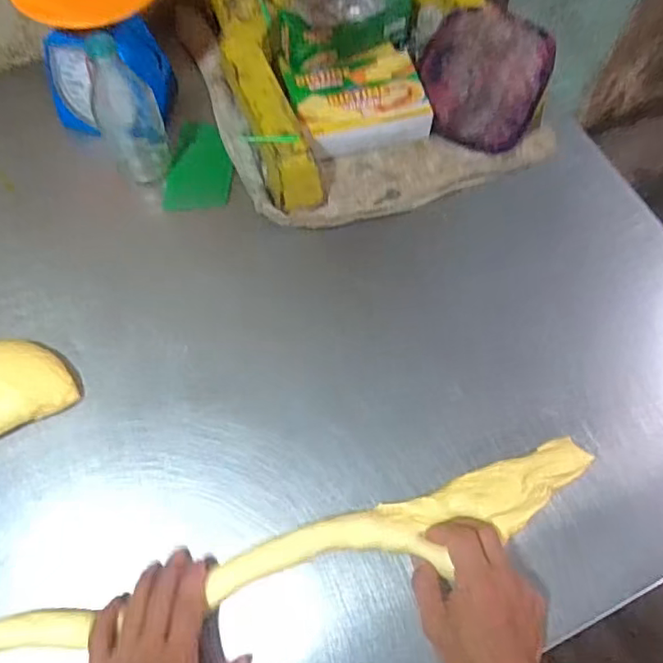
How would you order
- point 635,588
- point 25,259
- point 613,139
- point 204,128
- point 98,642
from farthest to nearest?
point 613,139 → point 204,128 → point 25,259 → point 635,588 → point 98,642

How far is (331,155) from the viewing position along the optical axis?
687mm

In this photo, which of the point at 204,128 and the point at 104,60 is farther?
the point at 204,128

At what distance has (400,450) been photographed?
0.562 meters

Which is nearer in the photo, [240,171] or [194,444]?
[194,444]

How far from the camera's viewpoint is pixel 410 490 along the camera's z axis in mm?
544

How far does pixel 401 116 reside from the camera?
2.241 feet

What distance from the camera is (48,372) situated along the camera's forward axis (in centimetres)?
55.4

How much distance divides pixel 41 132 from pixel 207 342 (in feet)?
1.500

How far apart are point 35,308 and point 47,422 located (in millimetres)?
132

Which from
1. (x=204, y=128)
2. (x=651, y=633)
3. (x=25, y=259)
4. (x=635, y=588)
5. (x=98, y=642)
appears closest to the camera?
(x=98, y=642)

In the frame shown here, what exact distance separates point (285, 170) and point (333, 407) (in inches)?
9.99

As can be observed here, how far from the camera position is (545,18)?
3.775 ft

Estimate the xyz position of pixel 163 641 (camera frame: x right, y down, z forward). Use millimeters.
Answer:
(-130, 239, 447)

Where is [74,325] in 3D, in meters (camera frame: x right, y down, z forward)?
(-0.273, -0.007, 0.615)

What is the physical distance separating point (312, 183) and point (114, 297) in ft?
0.822

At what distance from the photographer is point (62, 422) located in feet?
1.842

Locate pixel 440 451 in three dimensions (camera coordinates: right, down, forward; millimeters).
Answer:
(106, 117, 563)

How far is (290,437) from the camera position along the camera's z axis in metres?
0.563

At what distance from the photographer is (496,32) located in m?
0.666

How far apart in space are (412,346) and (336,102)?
305 mm

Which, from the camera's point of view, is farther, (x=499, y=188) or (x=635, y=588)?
(x=499, y=188)

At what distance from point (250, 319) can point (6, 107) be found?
48.8 cm
